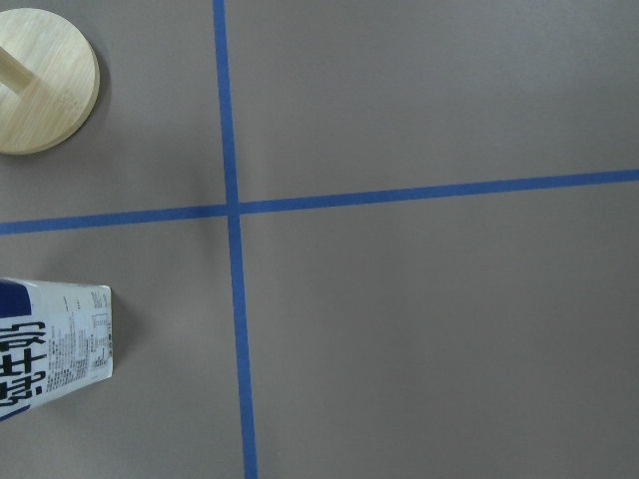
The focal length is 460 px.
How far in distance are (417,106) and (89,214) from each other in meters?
0.288

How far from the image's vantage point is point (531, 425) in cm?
36.6

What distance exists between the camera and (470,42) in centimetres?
40.4

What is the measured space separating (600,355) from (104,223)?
41.6cm

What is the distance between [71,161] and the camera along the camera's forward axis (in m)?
0.384

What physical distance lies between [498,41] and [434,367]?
11.22 inches

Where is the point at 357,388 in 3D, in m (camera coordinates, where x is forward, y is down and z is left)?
(0.367, 0.116, -0.030)

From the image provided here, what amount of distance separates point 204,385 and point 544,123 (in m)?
0.356

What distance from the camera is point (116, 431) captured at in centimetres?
35.9

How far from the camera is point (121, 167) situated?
385mm

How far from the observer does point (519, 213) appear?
15.22 inches

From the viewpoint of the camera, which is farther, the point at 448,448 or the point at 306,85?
the point at 306,85

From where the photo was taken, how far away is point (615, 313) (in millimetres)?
378

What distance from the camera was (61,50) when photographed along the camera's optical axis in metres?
0.384

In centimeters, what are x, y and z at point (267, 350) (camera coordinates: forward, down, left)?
(36.9, 8.6, 4.2)

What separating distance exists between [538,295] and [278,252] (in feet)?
0.706

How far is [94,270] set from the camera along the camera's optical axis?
0.374m

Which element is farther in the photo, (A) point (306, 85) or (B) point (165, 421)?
(A) point (306, 85)

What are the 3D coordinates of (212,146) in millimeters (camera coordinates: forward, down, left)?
(388, -80, 90)

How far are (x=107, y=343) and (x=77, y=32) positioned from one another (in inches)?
10.16

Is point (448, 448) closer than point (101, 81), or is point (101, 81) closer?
point (448, 448)
